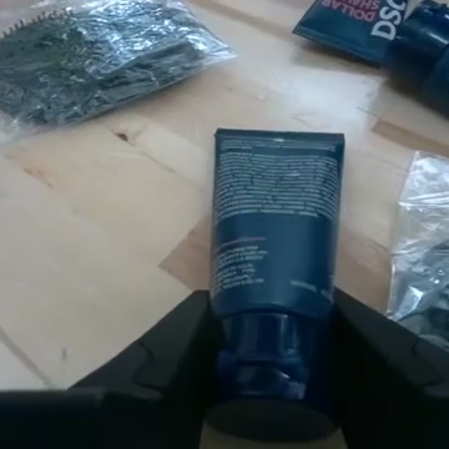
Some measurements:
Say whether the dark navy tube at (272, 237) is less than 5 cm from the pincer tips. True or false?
True
